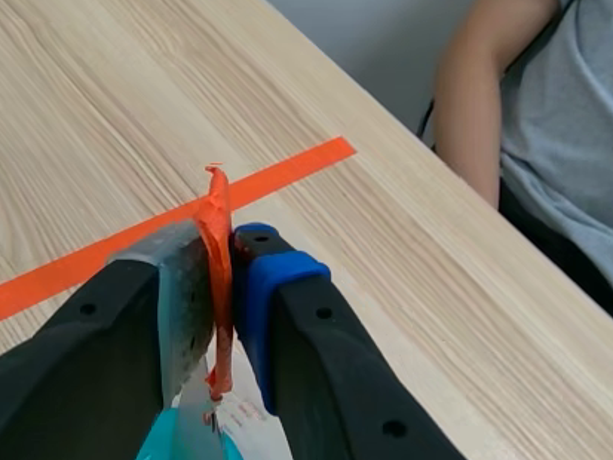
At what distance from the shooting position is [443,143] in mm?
697

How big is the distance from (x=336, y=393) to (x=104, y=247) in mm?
289

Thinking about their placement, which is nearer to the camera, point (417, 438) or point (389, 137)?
point (417, 438)

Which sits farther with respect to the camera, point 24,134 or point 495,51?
point 495,51

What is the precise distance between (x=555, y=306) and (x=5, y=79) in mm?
414

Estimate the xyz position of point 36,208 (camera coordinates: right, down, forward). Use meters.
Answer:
(-0.160, -0.013, 0.335)

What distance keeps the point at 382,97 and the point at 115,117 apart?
2.314 feet

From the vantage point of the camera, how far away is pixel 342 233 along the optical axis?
0.40 m

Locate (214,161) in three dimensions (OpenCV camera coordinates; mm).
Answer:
(-64, -48, 401)

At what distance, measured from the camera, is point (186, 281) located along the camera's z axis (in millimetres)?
110

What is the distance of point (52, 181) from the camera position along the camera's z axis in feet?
1.15

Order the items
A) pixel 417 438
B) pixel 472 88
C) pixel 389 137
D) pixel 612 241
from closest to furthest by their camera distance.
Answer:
pixel 417 438
pixel 389 137
pixel 612 241
pixel 472 88

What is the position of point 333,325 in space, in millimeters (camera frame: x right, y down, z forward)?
(4, 14, 88)

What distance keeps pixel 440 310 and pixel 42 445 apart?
1.101 feet

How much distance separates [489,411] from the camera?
34.6 cm

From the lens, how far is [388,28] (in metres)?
0.93

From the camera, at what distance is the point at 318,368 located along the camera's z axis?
0.258 feet

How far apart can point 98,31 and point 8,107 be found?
0.11m

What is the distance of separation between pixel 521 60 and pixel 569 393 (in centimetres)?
49.8

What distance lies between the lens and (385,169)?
449 millimetres

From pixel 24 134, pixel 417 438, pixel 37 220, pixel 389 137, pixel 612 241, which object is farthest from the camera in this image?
pixel 612 241

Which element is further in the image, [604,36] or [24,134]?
[604,36]

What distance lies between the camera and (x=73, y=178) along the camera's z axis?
0.36 meters
